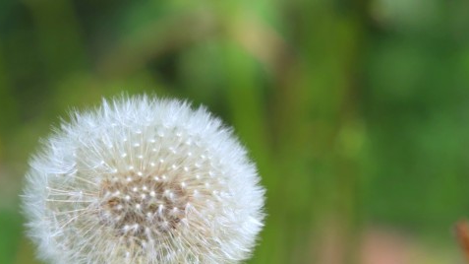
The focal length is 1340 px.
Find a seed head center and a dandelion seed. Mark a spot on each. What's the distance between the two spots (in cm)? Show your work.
Seed head center: pixel (142, 205), depth ≈ 23.5 cm
Dandelion seed: pixel (148, 219), depth ≈ 23.5 cm
Offset across the image ≈ 0.3 cm
Depth offset = 23.5 − 23.5 = 0.0 cm
Total distance = √(offset across the image² + depth offset²) = √(0.3² + 0.0²) = 0.3 cm
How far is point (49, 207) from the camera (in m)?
0.240
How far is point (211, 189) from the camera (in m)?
0.241
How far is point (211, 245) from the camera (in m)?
0.235
